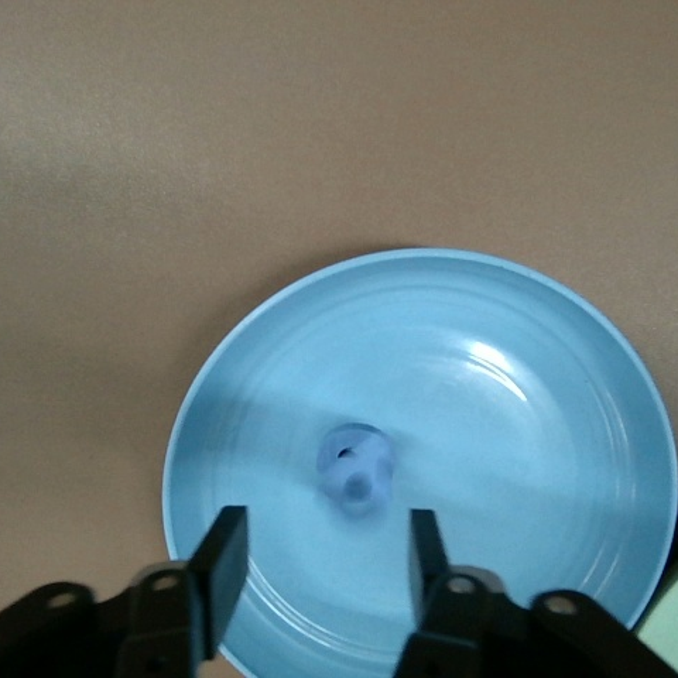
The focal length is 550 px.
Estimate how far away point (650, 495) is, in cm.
21.1
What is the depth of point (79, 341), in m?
0.222
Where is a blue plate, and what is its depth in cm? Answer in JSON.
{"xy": [516, 406], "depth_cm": 22.4}
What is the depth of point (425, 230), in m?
0.218
